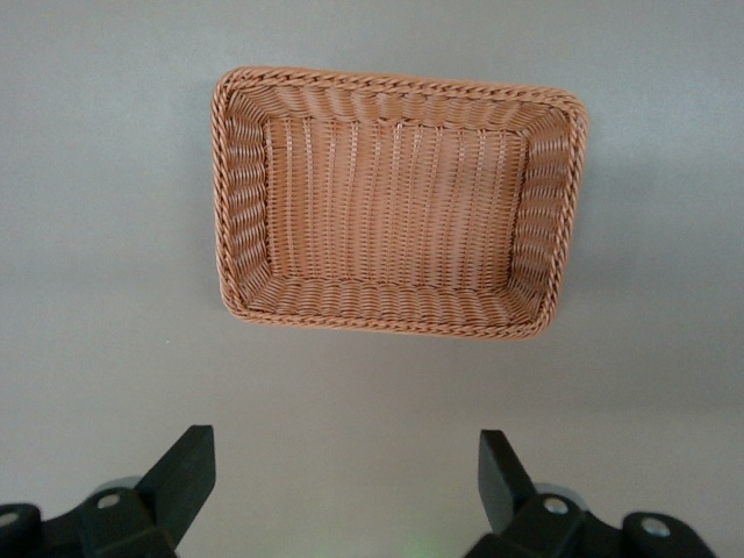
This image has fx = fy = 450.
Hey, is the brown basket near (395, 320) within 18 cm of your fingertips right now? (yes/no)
no
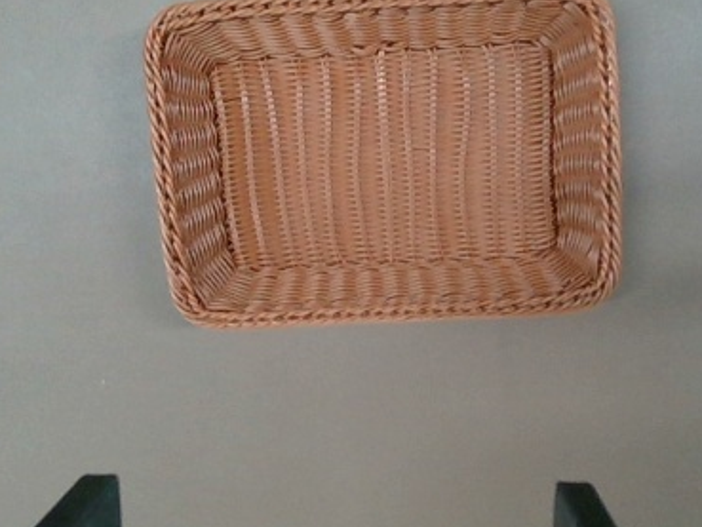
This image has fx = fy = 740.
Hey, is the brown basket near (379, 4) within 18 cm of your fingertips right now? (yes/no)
no
